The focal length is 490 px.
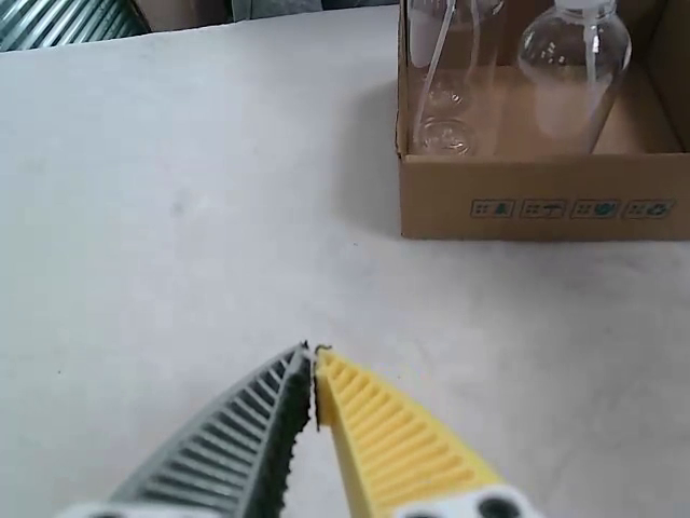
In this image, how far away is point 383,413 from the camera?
10.7 cm

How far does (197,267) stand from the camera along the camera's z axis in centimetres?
25.8

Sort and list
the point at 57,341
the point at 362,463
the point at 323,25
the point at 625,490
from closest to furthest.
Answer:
1. the point at 362,463
2. the point at 625,490
3. the point at 57,341
4. the point at 323,25

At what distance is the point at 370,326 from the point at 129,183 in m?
0.187

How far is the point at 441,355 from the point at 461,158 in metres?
0.088

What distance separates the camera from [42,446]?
20.5cm

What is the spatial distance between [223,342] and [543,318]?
146 millimetres

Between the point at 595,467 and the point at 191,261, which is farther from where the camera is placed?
the point at 191,261

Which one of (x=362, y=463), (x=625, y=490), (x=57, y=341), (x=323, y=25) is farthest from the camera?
(x=323, y=25)

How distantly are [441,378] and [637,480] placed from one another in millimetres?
77

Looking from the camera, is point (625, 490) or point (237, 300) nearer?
point (625, 490)

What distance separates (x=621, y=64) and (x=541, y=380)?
0.422ft

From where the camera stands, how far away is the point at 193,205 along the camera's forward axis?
28.9 cm

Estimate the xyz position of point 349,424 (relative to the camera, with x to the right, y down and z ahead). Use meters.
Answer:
(0.001, 0.035, 0.105)

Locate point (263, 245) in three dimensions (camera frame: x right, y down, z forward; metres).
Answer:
(-0.044, -0.008, 0.263)

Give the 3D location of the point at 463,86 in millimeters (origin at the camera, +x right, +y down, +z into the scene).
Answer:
(62, -92, 259)

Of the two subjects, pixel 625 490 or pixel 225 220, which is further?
pixel 225 220

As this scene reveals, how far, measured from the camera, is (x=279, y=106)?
1.124 ft

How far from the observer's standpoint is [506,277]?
0.232 meters

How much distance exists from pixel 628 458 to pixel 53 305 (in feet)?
0.882

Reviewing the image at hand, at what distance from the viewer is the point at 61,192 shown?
0.310 meters

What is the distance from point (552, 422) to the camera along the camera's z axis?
0.619 feet

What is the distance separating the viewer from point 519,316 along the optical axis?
0.218 metres
